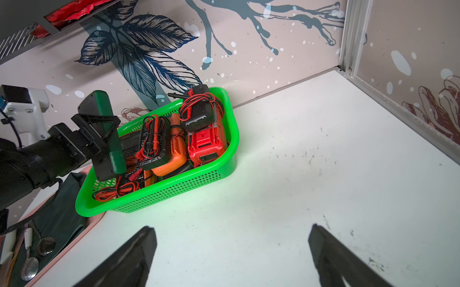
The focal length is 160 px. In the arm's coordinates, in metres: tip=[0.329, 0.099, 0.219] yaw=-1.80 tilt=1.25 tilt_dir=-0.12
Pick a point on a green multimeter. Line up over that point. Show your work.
Green multimeter: at (109, 164)
Spot straight below the gripper: (274, 279)
Gap right in the picture ~ -0.267 m
Gap up in the picture ~ 0.152 m
Picture right, in the arm's axes = (cos(yaw), sin(yaw)) = (cos(-1.80), sin(-1.80)) = (-0.227, -0.974)
Picture up, in the arm's axes = (-sin(yaw), cos(yaw)) = (0.974, -0.227)
Move = gap right * picture right + gap up * picture up = -0.267 * (-0.227, -0.974) + 0.152 * (0.974, -0.227) = (0.209, 0.226) m
New position = tip + move = (0.329, 0.099) + (0.209, 0.226) = (0.538, 0.325) m
Length of the move = sqrt(0.209**2 + 0.226**2) = 0.308 m
Lined up to begin with (within 0.02 m)? 0.308 >= 0.02, so no
